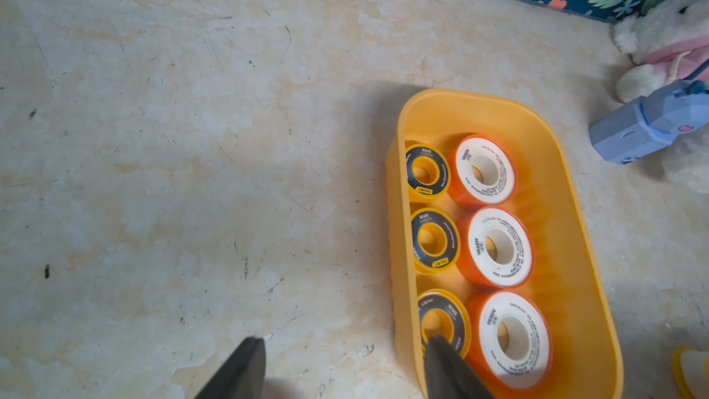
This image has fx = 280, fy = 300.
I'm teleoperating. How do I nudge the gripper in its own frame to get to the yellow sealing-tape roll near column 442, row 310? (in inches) Right: 3.0in, down: 4.0in and forward: 4.1in
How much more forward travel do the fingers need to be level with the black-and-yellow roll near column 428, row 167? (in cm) 19.7cm
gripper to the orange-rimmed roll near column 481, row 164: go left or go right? Right
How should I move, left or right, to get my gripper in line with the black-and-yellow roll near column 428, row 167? Right
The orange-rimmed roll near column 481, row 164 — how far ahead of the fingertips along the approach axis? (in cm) 19.9cm
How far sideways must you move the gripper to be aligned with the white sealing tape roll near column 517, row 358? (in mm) Right: 137mm
